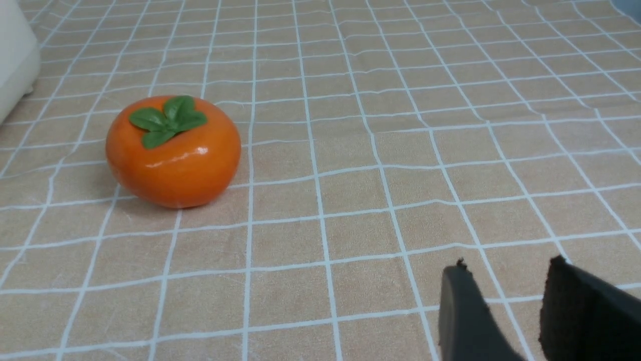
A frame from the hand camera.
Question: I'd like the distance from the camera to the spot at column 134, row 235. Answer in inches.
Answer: 11.8 inches

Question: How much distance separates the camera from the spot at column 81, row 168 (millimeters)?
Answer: 352 millimeters

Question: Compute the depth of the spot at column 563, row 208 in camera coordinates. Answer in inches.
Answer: 11.9 inches

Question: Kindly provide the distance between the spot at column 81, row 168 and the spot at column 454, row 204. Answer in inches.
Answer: 11.1 inches

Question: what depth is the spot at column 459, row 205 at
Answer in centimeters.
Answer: 30.9 centimeters

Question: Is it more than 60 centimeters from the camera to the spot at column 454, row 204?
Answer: nope

